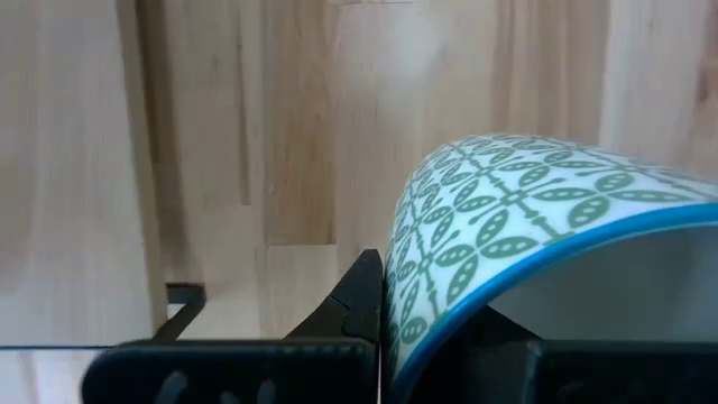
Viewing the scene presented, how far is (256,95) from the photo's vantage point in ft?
0.592

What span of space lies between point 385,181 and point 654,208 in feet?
0.453

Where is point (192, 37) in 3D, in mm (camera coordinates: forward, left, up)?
(177, 83, 82)

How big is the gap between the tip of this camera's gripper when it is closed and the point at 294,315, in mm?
109

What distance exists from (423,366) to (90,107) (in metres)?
0.155

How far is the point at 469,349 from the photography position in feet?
0.181

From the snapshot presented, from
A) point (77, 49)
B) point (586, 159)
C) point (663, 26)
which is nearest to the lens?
point (586, 159)

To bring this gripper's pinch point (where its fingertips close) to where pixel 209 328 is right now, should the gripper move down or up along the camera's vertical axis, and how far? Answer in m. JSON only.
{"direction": "down", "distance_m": 0.050}

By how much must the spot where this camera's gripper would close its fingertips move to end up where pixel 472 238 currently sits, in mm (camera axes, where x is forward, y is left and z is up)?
(-44, -10, 13)

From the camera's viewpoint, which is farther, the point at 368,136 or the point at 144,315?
the point at 368,136

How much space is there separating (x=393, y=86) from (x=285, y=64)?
0.054 metres

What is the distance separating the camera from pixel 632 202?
0.054 metres

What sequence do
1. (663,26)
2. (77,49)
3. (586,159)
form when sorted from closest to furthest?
(586,159) < (77,49) < (663,26)

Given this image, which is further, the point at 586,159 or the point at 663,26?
the point at 663,26

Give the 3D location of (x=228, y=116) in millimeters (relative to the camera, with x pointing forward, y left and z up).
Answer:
(182, 67, 45)

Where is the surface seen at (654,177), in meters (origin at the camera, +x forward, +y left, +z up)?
(0.064, -0.052, 0.005)

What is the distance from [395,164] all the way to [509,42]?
7.9 centimetres

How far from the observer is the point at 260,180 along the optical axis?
0.614 feet

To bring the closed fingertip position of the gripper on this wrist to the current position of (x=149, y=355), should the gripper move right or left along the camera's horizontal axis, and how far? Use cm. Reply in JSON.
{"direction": "left", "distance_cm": 3.1}

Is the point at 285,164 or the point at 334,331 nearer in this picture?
the point at 334,331

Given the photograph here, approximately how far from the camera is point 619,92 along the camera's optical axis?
174 mm

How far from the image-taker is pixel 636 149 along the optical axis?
0.178m

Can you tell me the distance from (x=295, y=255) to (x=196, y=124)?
8.4cm

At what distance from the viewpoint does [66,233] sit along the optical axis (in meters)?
0.147

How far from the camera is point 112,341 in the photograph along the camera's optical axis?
154 mm

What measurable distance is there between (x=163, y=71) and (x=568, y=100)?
0.657ft

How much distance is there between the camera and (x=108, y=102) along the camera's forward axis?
13.9 centimetres
